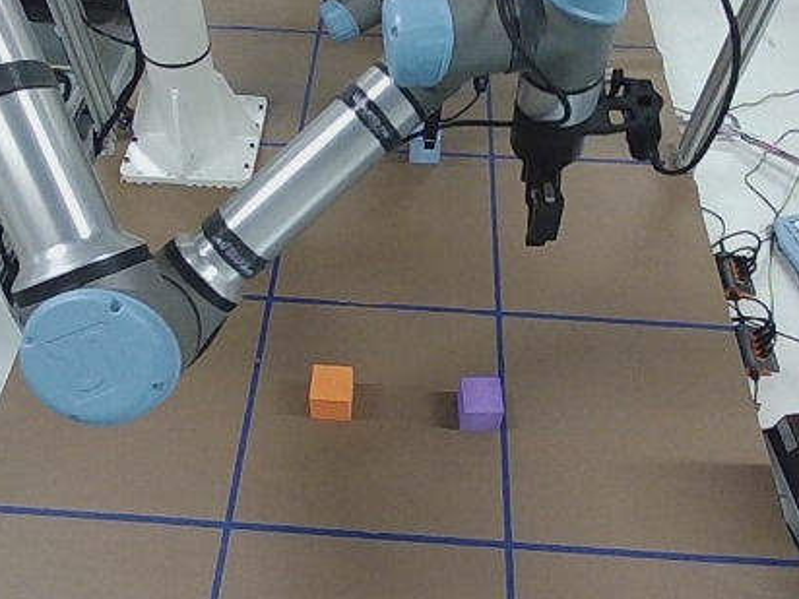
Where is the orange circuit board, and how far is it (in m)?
(757, 342), 1.276 m
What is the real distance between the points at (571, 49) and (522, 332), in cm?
68.7
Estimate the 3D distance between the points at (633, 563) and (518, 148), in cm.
61.6
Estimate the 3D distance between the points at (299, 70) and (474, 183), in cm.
50.9
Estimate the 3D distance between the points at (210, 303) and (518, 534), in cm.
56.9
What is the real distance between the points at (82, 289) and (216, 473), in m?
0.569
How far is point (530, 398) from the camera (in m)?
1.137
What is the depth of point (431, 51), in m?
0.562
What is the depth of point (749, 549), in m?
0.997
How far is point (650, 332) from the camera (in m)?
1.212
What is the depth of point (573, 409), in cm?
112.5
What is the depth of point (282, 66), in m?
1.625
